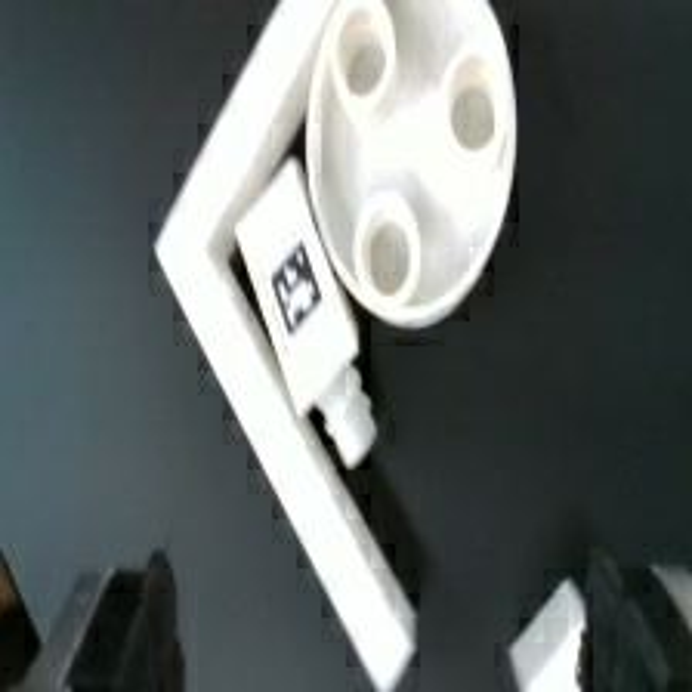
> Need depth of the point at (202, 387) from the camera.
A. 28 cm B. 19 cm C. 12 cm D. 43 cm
A.
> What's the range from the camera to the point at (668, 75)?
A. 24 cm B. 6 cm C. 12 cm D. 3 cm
A.
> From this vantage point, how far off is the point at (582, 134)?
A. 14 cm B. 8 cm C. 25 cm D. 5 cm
C.
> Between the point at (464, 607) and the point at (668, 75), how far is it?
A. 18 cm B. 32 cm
A.
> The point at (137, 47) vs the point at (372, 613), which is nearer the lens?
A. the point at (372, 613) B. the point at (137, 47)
A.
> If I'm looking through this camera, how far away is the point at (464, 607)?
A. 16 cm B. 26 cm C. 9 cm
B.
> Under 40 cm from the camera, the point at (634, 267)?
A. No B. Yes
B.
